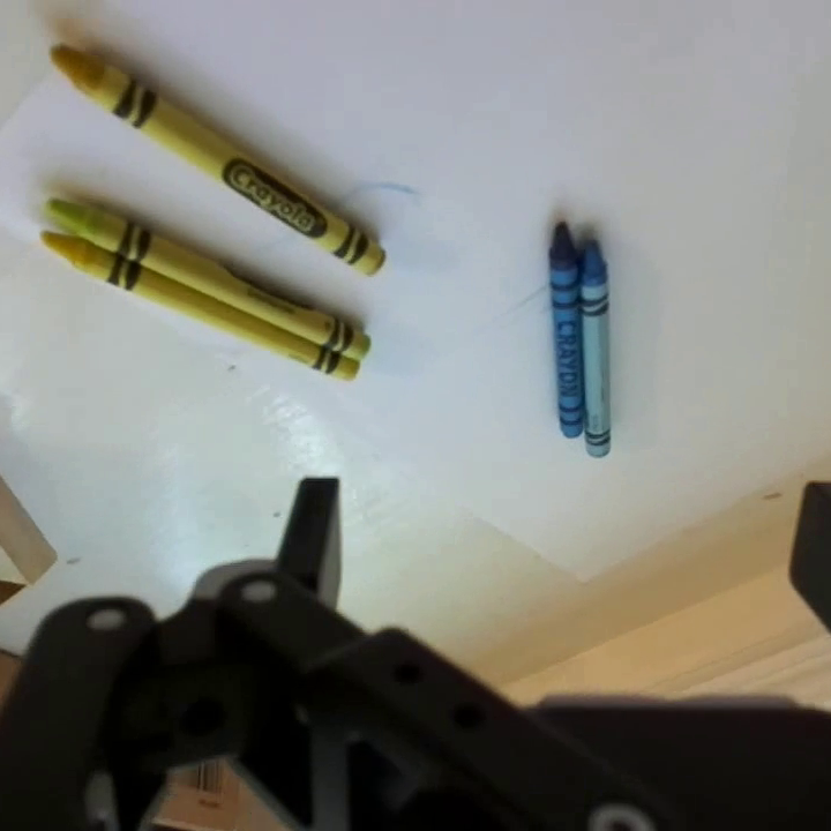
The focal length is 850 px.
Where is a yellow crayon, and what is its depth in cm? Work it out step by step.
Location: (215, 156)
Edge pixels: (52, 49), (383, 262)
Span in pixels = √((383 - 52)² + (262 - 49)²) = 394 px
Physical span ≈ 8.7 cm
Depth = focal length · physical span / span in pixels = 850 · 8.7 / 394 = 18.8 cm
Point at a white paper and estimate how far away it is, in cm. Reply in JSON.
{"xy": [815, 232], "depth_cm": 24.0}
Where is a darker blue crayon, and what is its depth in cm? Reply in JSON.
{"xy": [566, 346], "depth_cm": 25.1}
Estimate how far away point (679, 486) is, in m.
0.324
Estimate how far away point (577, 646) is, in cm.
41.2
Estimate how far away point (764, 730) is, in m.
0.092
